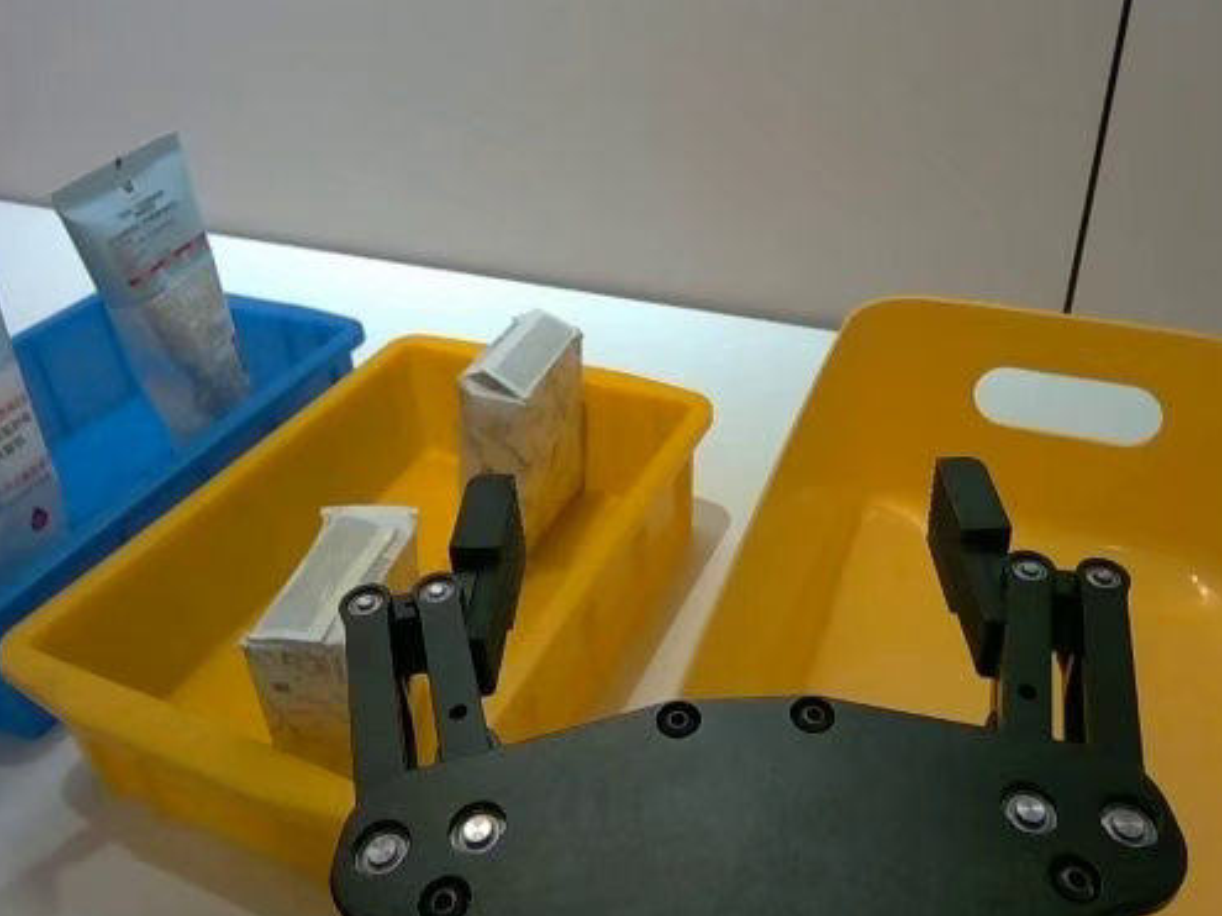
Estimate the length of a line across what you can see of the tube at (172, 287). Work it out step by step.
True size ≈ 5.4 cm
Opposite edges: (111, 317), (216, 267)
Apparent size = √((216 - 111)² + (317 - 267)²) = 116 px
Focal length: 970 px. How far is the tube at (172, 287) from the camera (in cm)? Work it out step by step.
Depth = focal length × true size / apparent size = 970 × 5.4 / 116 = 45.2 cm
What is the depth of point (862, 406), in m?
0.461
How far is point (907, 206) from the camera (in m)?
0.611
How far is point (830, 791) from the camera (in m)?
0.111
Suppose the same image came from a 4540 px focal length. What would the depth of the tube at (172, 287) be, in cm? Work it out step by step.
Depth = focal length × true size / apparent size = 4540 × 5.4 / 116 = 211.3 cm
